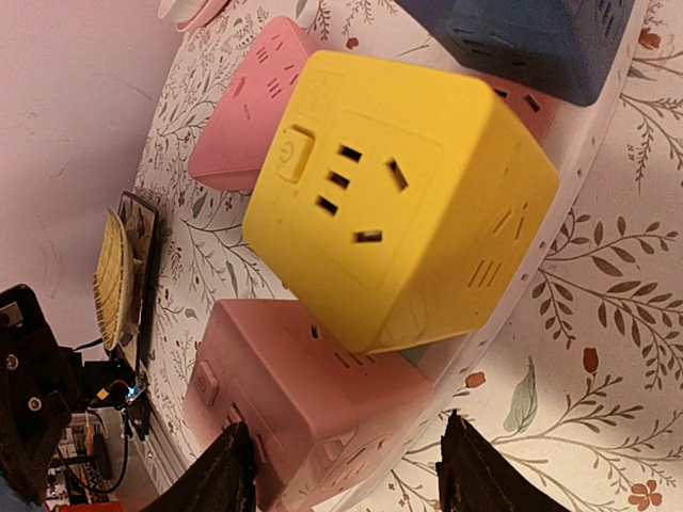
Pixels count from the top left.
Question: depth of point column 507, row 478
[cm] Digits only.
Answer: 6.0

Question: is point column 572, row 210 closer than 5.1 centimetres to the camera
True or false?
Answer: false

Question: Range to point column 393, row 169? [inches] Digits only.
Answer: 2.7

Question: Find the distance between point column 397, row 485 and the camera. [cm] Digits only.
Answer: 15.6

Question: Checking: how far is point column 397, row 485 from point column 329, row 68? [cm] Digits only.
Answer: 18.1

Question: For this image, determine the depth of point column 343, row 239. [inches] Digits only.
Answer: 3.0

